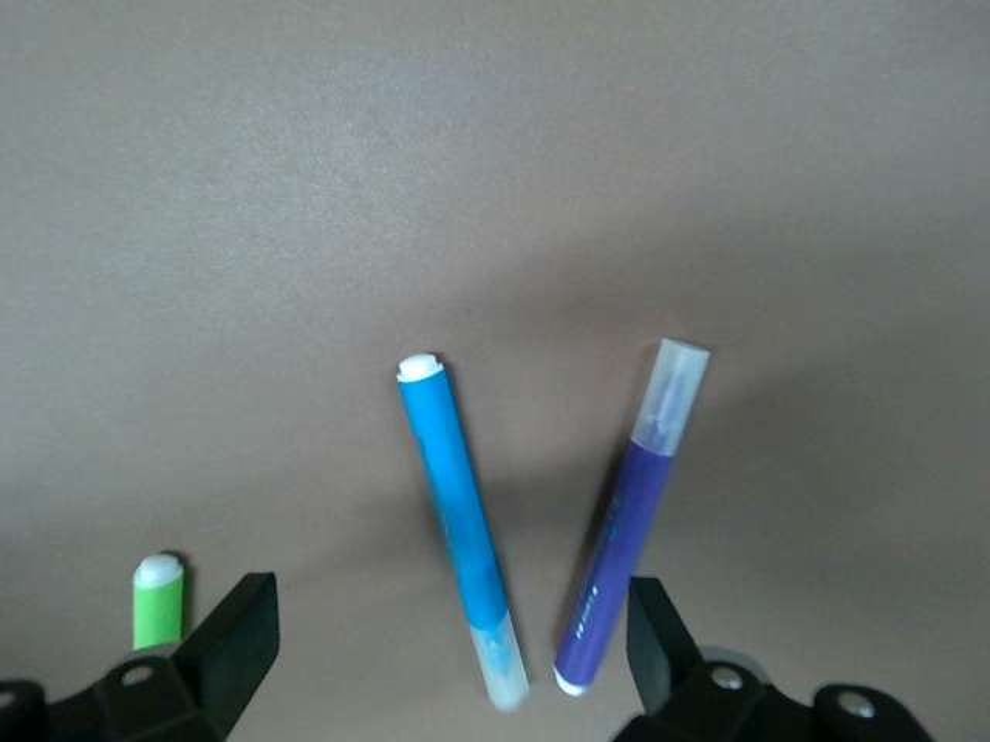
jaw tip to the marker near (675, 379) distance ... 3.6 in.
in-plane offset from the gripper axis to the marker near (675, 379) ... 2.7 in to the right / 2.1 in up.
